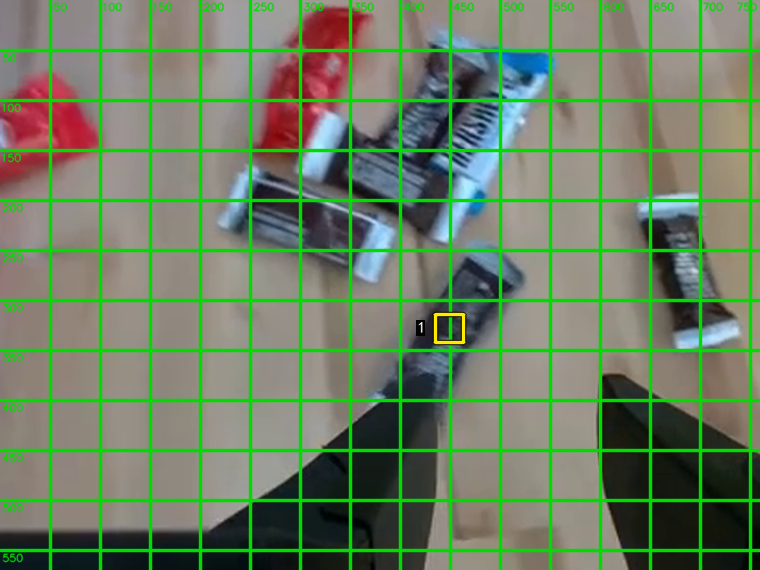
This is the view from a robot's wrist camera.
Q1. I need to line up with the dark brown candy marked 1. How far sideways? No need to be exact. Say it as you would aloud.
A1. Twenty-one millimetres left.

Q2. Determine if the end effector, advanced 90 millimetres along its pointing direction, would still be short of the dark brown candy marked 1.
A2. Yes.

